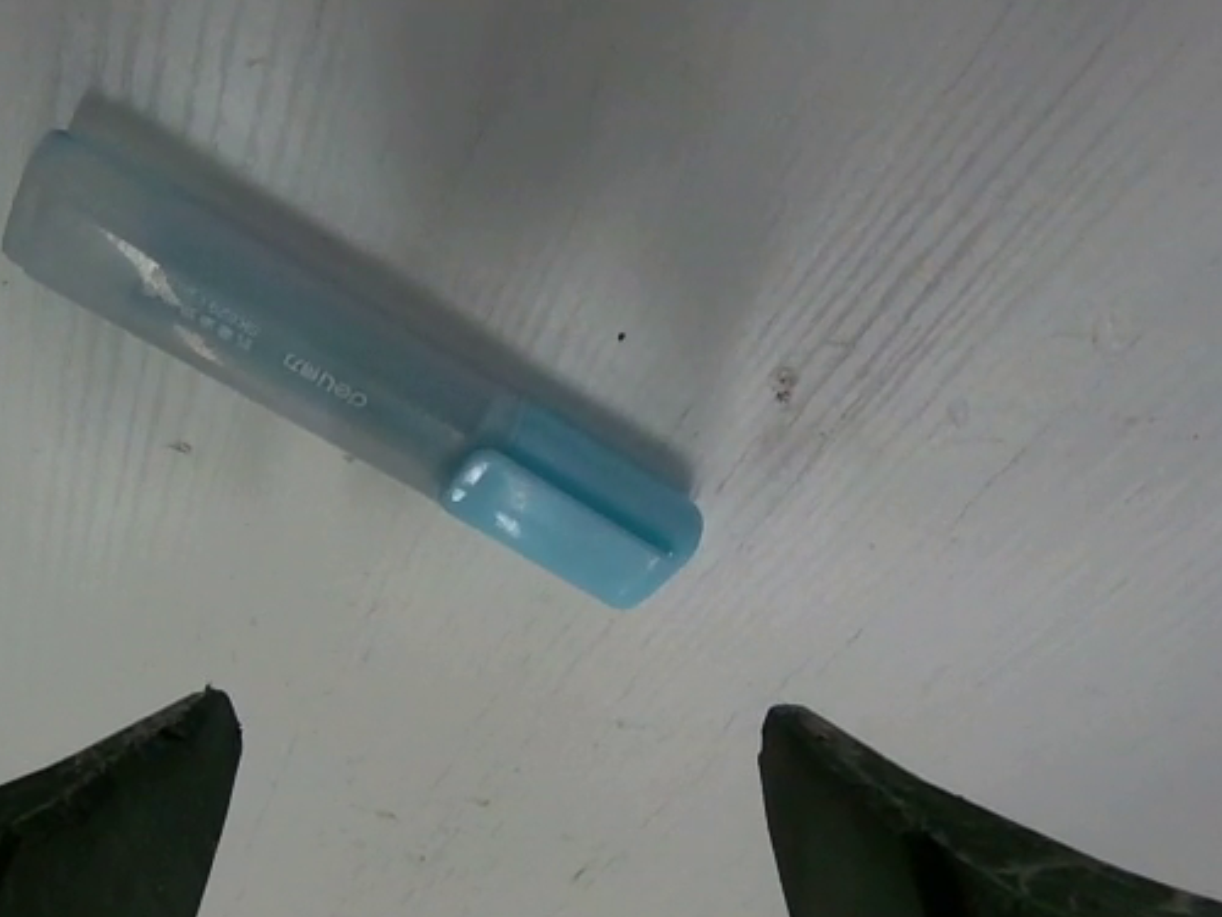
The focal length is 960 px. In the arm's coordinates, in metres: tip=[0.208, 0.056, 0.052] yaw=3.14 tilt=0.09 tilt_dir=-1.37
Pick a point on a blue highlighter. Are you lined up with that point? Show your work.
Blue highlighter: at (221, 289)
Spot straight below the gripper: (475, 553)
Gap right in the image ≈ -0.037 m
Gap up in the image ≈ 0.043 m
Image right, in the arm's axes = (cos(yaw), sin(yaw)) = (cos(3.14), sin(3.14)) = (-1.000, 0.002)
Image up, in the arm's axes = (-sin(yaw), cos(yaw)) = (-0.002, -1.000)
Move = gap right * image right + gap up * image up = -0.037 * (-1.000, 0.002) + 0.043 * (-0.002, -1.000) = (0.037, -0.043) m
New position = tip + move = (0.208, 0.056) + (0.037, -0.043) = (0.245, 0.013) m
Distance to move = sqrt(0.037^2 + (-0.043)^2) = 0.057 m
Lined up (within 0.02 m)? 0.057 >= 0.02, so no
